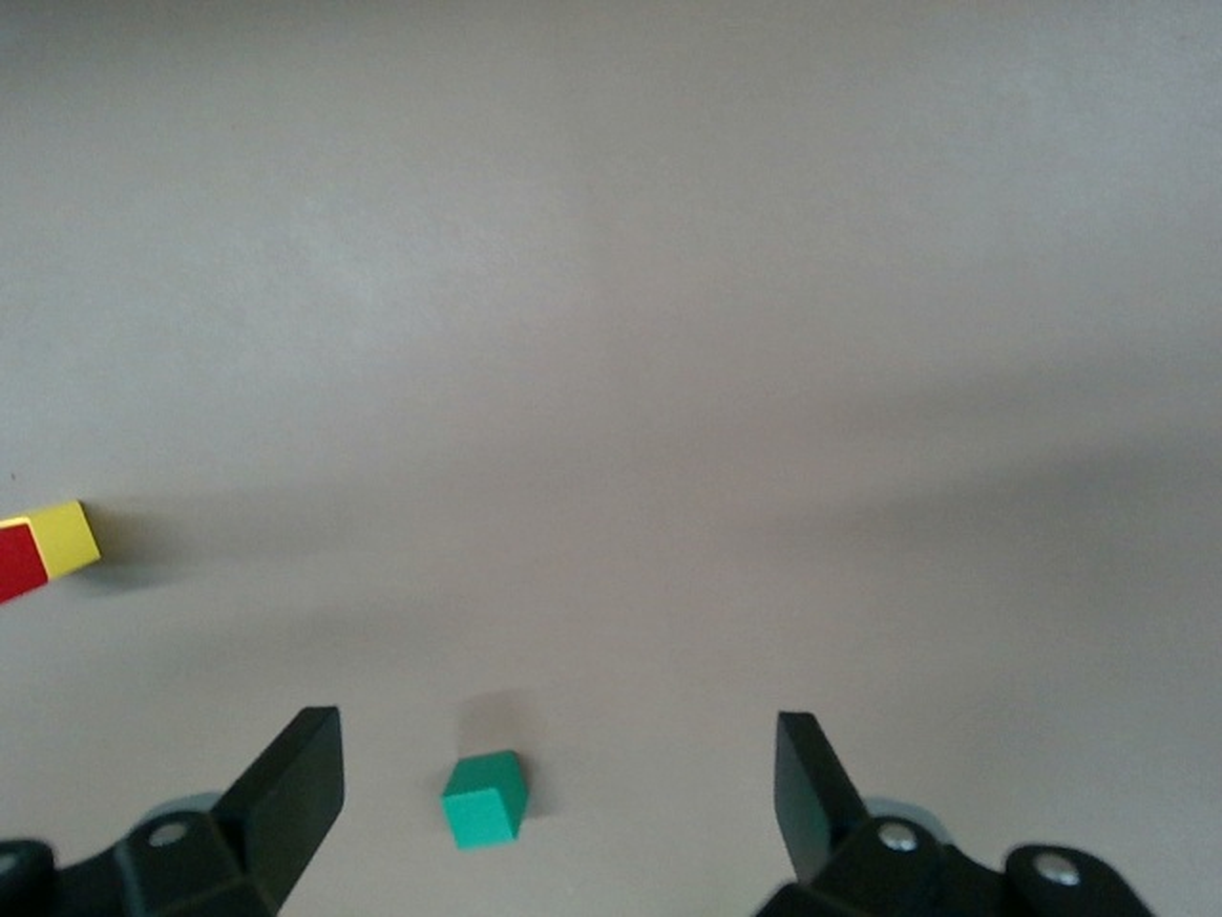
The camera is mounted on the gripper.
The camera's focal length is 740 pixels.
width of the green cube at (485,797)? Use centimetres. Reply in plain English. Edge to edge, the green cube at (485,797) spans 6.6 cm.
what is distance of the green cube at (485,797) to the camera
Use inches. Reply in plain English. The green cube at (485,797) appears at a camera distance of 22.0 in.
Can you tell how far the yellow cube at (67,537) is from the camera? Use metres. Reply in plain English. The distance from the camera to the yellow cube at (67,537) is 0.567 m.
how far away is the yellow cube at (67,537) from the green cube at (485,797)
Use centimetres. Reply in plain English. The estimated distance from the yellow cube at (67,537) to the green cube at (485,797) is 38.1 cm.
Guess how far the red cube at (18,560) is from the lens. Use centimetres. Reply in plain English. The red cube at (18,560) sits 52.5 cm from the camera.
